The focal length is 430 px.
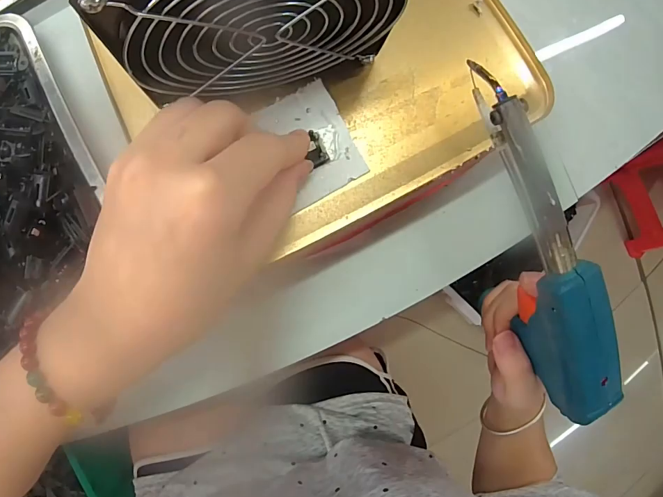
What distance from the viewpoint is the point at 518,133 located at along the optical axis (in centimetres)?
16.7

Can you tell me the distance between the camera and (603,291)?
0.168 meters

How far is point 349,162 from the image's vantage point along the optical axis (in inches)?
8.41

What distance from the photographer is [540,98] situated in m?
0.229

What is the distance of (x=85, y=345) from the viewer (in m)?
0.148

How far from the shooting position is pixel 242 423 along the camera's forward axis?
0.443 m

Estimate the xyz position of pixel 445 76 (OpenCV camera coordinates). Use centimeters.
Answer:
(6.7, -9.4, 22.3)

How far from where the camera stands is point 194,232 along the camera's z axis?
0.133 m

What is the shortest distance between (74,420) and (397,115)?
219 mm

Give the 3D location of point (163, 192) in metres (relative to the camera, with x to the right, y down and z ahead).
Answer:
(-0.054, -0.018, 0.129)

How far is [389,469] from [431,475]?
0.039 meters

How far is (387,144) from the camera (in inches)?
8.55

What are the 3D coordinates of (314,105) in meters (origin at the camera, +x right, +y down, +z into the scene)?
(-0.008, -0.073, 0.212)

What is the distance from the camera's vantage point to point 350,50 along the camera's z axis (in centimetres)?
19.2
